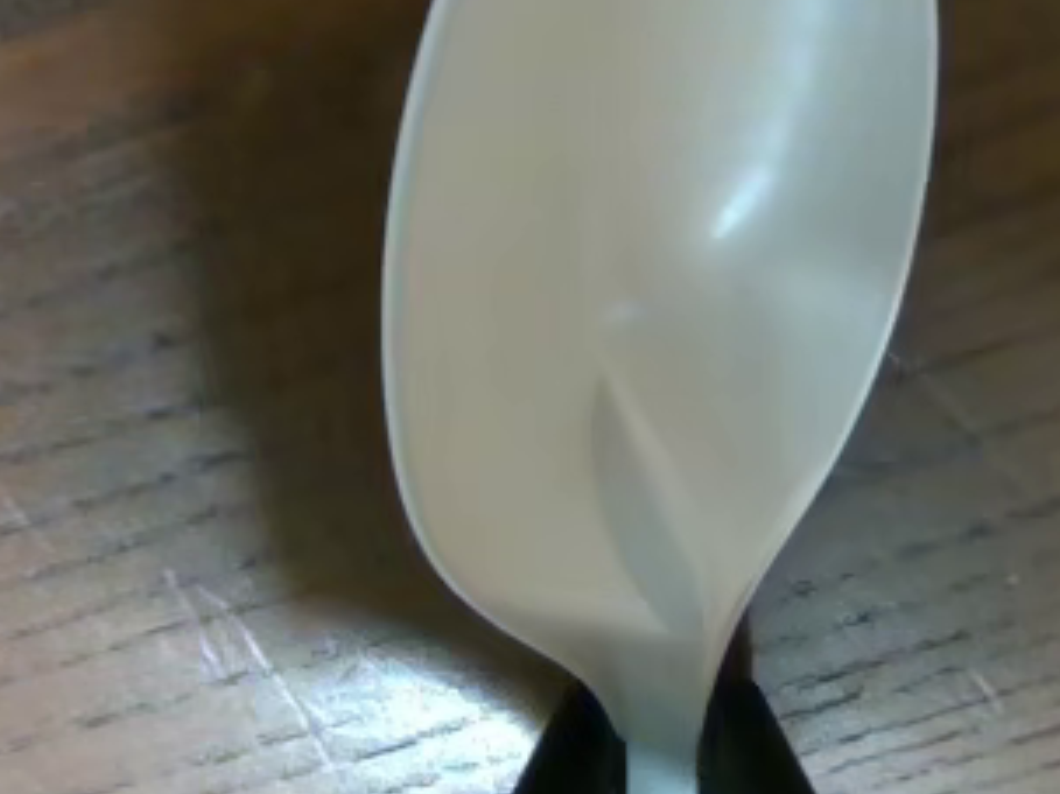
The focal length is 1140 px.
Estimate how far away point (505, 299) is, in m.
0.081
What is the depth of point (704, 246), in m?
0.078
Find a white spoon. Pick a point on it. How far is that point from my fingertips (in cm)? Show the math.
Where the fingertips would meet: pixel (634, 775), depth ≈ 9.5 cm
White spoon: pixel (659, 187), depth ≈ 7.6 cm
Forward = object depth − fingertip depth = 7.6 − 9.5 = -1.9 cm
Right of the fingertips ≈ 0.2 cm
Down from the fingertips ≈ -4.6 cm
Total distance = √(forward² + right² + down²) = √((-1.9)² + 0.2² + (-4.6)²) = 5.0 cm
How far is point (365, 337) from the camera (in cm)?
8.3
